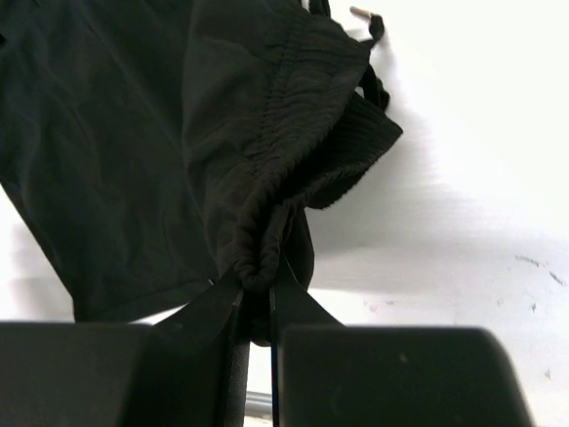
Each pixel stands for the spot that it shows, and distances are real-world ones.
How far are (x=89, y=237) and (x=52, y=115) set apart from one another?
122 mm

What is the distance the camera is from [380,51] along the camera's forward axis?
25.3 cm

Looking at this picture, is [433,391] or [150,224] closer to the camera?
[433,391]

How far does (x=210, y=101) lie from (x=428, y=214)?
16.7cm

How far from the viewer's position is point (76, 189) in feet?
1.224

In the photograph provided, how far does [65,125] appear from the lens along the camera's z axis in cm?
36.1

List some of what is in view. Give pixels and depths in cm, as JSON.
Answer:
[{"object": "drawstring", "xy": [372, 27], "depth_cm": 24.7}]

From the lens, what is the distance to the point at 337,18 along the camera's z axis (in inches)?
10.10

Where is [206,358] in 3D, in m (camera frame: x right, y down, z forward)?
(-0.010, 0.019, 0.051)

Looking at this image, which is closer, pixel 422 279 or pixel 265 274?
pixel 265 274

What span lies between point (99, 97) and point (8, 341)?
0.355 m

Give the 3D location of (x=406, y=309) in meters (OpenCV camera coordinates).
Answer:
(0.095, 0.074, 0.298)

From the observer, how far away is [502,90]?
236 millimetres

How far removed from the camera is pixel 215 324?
79 millimetres

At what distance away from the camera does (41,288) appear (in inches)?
17.09

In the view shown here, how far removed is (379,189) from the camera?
27.8 centimetres

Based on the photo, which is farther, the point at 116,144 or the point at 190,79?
the point at 116,144

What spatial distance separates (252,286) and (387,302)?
219 millimetres
